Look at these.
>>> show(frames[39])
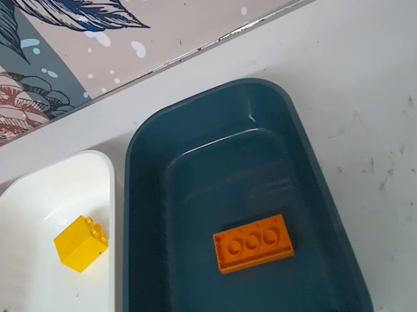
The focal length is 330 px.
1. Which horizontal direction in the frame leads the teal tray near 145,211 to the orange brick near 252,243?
right
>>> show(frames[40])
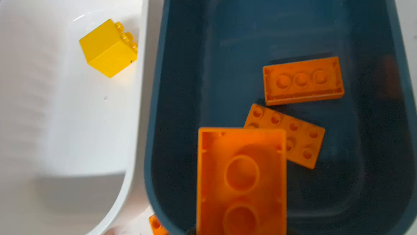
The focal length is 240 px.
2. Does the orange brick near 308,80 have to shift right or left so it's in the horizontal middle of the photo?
left
